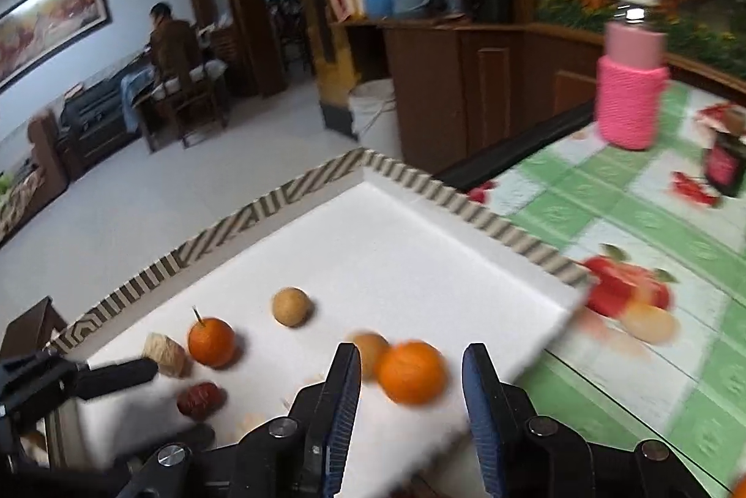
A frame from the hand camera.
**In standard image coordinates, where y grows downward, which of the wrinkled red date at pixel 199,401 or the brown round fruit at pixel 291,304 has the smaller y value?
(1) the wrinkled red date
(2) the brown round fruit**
2

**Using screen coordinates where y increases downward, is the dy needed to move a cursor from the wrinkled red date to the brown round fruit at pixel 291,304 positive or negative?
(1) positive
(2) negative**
2

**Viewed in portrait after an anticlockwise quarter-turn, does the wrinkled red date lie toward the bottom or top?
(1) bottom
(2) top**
1

